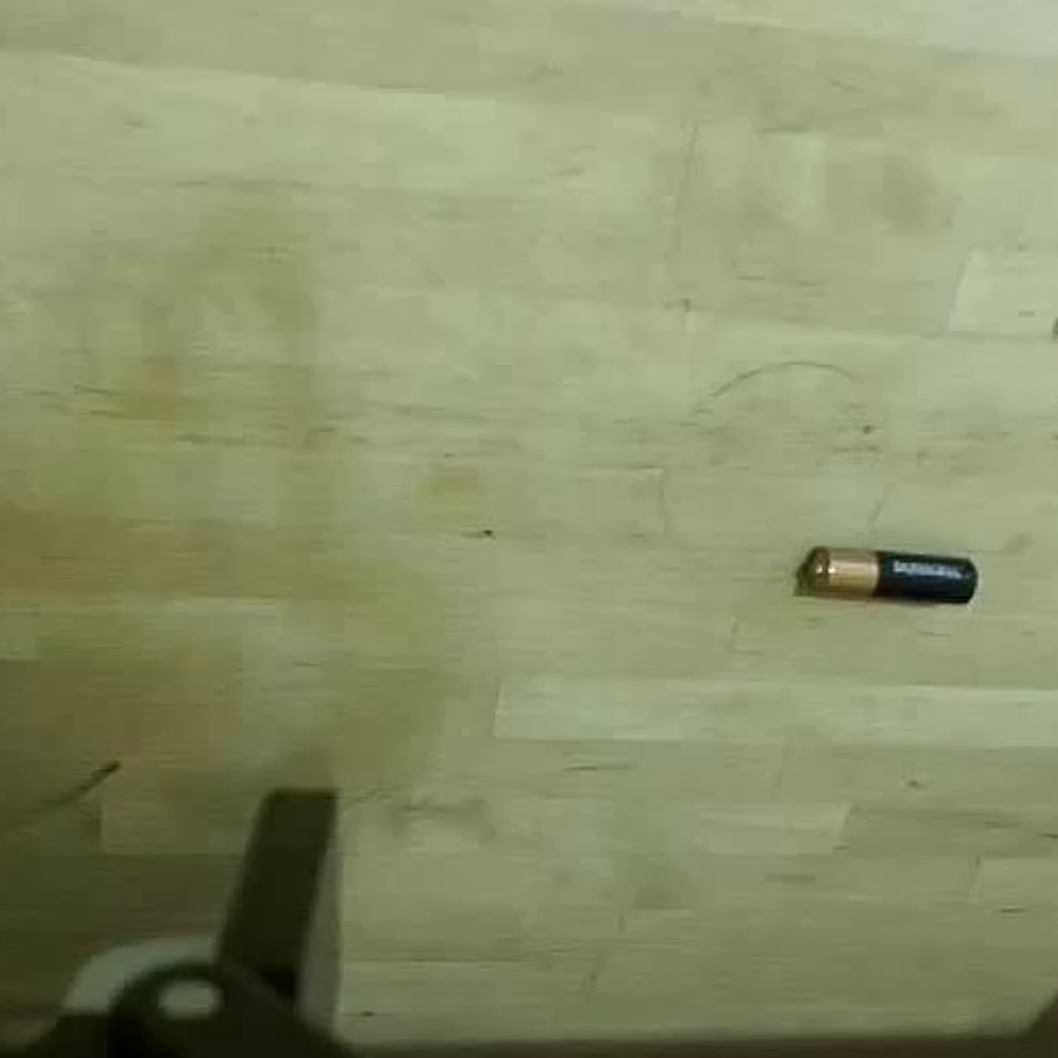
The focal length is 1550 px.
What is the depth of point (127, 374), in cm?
39.1
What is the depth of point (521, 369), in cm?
40.7
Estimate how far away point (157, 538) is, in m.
0.42
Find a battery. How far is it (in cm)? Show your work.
Pixel: (890, 576)
Opposite edges: (795, 572), (978, 583)
Span in the image = √((978 − 795)² + (583 − 572)²) = 183 px
True span ≈ 5.5 cm
Depth = focal length × true span ÷ span in the image = 1550 × 5.5 ÷ 183 = 46.6 cm
